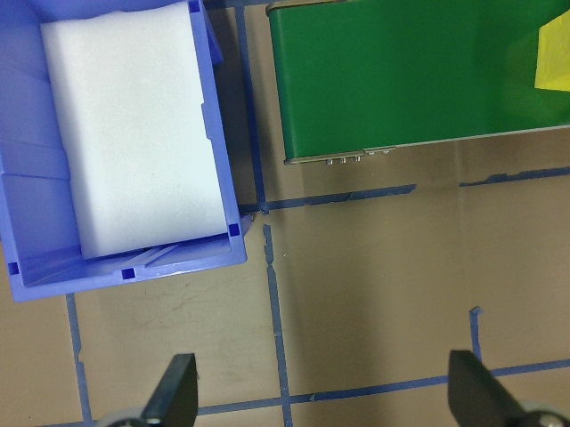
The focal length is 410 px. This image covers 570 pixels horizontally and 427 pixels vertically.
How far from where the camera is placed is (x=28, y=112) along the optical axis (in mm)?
404

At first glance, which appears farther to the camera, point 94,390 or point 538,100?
point 94,390

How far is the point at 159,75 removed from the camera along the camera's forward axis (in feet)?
1.472

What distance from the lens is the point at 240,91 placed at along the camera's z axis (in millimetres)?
491

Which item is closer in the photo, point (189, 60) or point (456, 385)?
point (456, 385)

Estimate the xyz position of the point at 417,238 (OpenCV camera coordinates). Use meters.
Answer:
(0.157, 0.031, 0.505)

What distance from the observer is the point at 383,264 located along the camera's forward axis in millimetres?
506

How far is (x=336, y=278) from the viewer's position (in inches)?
19.94

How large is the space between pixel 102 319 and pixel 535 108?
1.781 ft

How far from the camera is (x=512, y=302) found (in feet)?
1.680

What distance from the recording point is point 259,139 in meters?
0.495

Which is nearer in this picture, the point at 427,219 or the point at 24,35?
the point at 24,35

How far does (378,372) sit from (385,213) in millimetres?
198

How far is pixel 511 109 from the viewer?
42.1cm

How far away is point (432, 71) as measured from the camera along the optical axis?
1.371 ft

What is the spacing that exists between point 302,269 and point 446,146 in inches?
9.07

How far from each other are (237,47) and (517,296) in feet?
1.502

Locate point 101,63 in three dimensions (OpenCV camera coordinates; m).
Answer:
(-0.203, -0.163, 0.447)

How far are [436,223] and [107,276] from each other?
371mm

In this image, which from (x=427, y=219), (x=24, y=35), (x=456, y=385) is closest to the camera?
(x=456, y=385)

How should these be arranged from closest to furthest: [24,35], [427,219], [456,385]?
[456,385] < [24,35] < [427,219]

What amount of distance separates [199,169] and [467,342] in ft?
1.274

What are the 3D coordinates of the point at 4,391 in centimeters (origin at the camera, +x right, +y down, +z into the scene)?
(-35.2, 22.1, 50.8)
